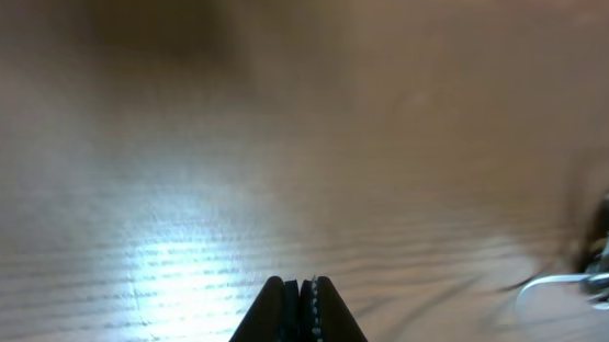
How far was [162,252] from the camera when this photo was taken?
166 millimetres

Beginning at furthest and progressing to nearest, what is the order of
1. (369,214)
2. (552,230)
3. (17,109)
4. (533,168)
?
(552,230), (533,168), (369,214), (17,109)

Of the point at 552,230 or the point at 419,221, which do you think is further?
the point at 552,230

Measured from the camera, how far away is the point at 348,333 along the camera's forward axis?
0.214 ft

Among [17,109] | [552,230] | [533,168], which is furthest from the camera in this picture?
[552,230]

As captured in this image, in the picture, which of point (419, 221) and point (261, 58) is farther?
point (419, 221)

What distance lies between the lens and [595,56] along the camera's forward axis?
24.8 centimetres

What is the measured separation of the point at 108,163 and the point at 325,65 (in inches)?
4.23

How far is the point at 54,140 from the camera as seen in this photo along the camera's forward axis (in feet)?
0.45

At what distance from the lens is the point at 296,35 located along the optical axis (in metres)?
0.16

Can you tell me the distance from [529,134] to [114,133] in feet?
0.82

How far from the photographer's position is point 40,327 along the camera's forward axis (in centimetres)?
15.3

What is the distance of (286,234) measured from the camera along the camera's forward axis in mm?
189

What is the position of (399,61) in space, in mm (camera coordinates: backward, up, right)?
(-189, 58, 50)

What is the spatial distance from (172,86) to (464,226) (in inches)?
7.87

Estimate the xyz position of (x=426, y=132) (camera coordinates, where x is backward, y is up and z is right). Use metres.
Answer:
(-0.207, 0.023, 0.070)

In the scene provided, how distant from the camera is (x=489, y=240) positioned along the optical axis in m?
0.25

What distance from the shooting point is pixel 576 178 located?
10.80 inches

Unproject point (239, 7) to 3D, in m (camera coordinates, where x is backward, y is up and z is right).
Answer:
(-0.152, 0.070, -0.028)

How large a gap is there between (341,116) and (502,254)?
174mm

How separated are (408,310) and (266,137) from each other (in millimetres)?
157

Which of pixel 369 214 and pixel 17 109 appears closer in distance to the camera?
pixel 17 109

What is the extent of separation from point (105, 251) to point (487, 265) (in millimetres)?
247
